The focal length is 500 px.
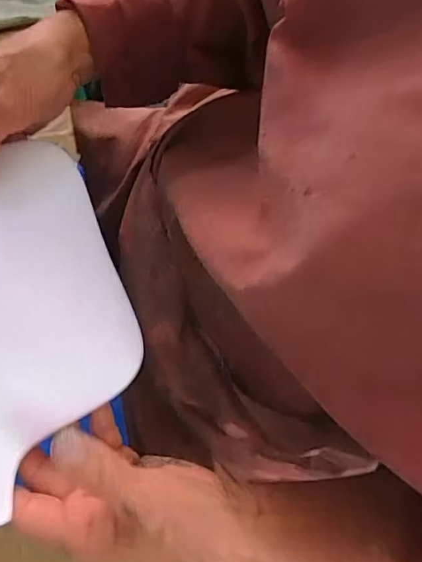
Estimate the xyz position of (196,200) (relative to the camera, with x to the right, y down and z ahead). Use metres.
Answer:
(-0.014, -0.059, 0.357)

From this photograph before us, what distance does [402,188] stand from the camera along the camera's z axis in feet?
0.724

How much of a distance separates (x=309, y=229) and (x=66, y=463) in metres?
0.170

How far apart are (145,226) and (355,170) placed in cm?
24.5

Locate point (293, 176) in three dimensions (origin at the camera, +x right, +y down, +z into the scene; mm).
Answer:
(39, -57, 273)

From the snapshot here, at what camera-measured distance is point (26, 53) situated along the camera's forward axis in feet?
0.955

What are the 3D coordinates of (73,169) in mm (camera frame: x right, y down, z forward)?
(-97, -78, 330)

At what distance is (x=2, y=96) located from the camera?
286 mm

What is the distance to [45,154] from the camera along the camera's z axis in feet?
1.065

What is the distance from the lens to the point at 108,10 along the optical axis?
0.314 m

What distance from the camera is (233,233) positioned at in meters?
0.321

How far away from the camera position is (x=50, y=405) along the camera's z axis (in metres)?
0.299

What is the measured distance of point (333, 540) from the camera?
0.338m

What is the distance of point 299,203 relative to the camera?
26.4 cm

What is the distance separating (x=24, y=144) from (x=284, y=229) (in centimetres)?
18.2

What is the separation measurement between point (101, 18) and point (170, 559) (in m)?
0.328
